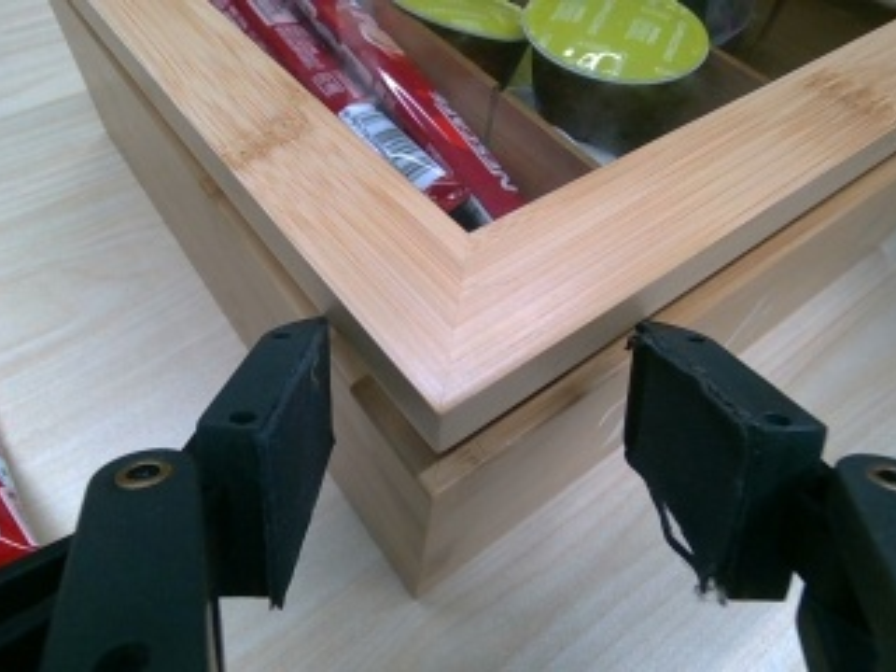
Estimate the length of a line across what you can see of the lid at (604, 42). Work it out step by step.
Actual size ≈ 5.0 cm
Edges: (530, 42), (707, 42)
Size in pixels = 707 − 530 = 177 px
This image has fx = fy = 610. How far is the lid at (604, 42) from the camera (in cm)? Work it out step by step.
Depth = focal length × actual size / size in pixels = 610 × 5.0 / 177 = 17.2 cm
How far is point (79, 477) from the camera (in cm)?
17.2
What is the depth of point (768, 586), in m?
0.075
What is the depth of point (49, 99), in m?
0.269
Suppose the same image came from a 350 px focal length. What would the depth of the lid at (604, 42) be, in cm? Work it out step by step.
Depth = focal length × actual size / size in pixels = 350 × 5.0 / 177 = 9.9 cm
